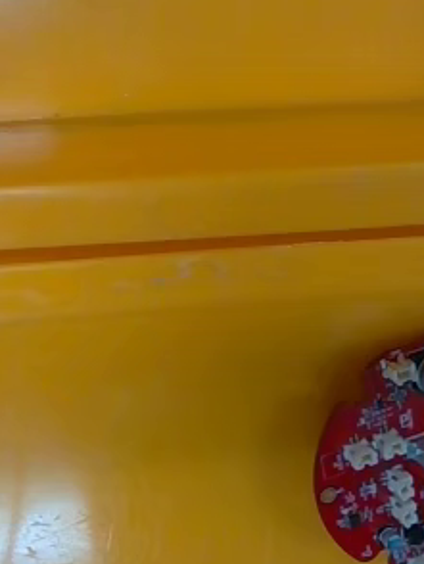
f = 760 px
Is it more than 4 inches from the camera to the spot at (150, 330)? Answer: Yep
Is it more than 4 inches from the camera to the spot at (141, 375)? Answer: Yep
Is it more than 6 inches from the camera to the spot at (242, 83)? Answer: Yep
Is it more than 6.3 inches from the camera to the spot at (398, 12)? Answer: Yep
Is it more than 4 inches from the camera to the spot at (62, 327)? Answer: Yep
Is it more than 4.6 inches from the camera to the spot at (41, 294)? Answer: Yep
